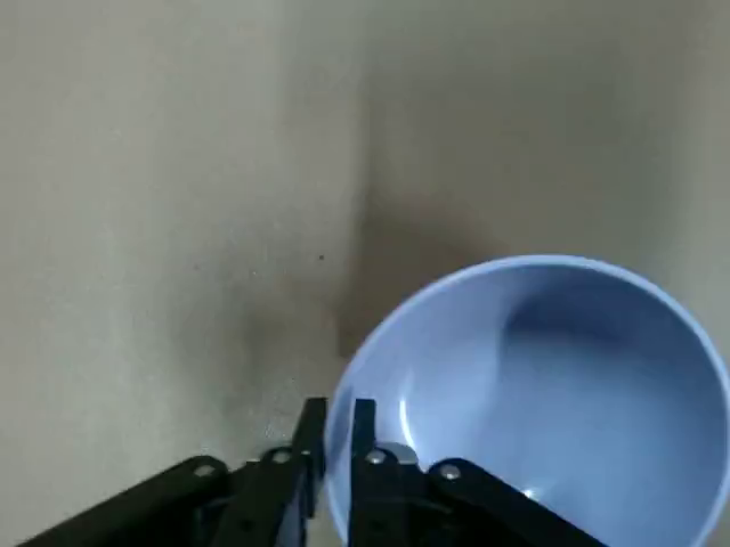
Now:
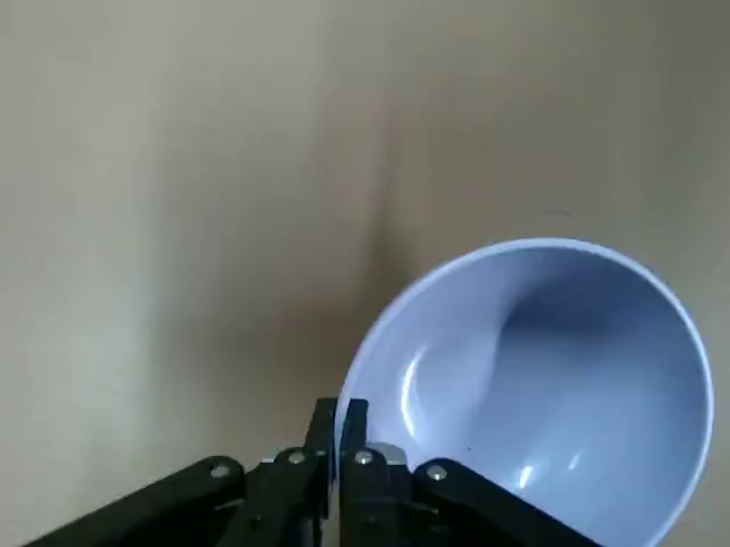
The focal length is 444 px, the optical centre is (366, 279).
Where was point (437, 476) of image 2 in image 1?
on the gripper
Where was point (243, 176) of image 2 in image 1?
[628, 138]
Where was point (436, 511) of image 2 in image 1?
on the gripper
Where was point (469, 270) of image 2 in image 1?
moved
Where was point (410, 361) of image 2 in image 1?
moved
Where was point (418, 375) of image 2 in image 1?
moved
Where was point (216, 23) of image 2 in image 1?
out of view
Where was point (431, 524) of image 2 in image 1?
on the gripper
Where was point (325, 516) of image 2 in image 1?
on the gripper
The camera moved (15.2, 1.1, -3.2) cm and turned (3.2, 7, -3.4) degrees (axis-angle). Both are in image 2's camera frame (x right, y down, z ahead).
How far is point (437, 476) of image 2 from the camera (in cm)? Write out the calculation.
Match in image 1: it moves with the camera, so can't triangulate
Estimated depth ≈ 10.0 cm
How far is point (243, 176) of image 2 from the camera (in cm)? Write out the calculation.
Match in image 1: (628, 138)
Lens distortion: small
With the camera's turn undone = (628, 138) rotated by (-3.2, -7, 3.4) degrees = (563, 185)
Parallax in x = 563 - 243 = 320 px
Pixels from centre = 563 - 366 = 197 px
Depth = (focal length * move right - pixels from centre * move ahead) / parallax = (444 * 15.2 - 197 * (-3.2)) / 320 = (6748.8 - (-630.4)) / 320 = 7379.2 / 320 = 23.1 cm
